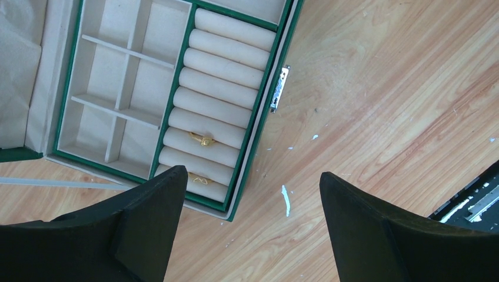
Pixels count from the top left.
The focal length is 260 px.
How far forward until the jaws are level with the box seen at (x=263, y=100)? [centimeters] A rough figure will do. 6
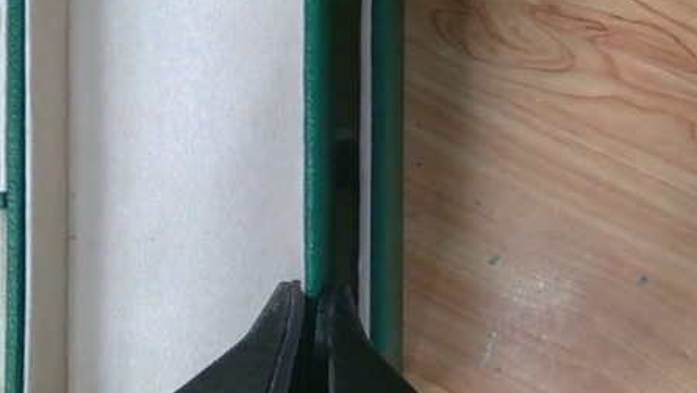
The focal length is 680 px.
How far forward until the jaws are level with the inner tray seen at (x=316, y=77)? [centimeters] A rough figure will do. 3
